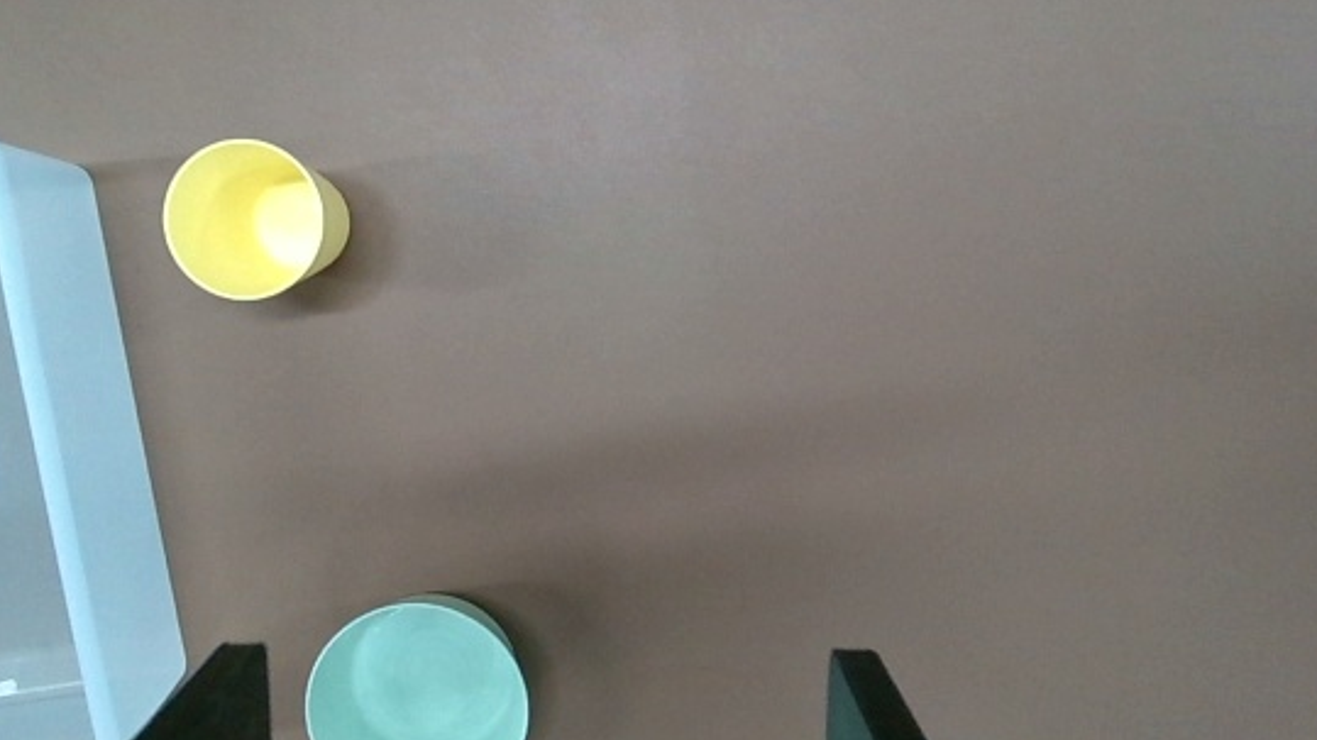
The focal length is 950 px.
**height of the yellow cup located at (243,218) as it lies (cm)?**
around 6.4 centimeters

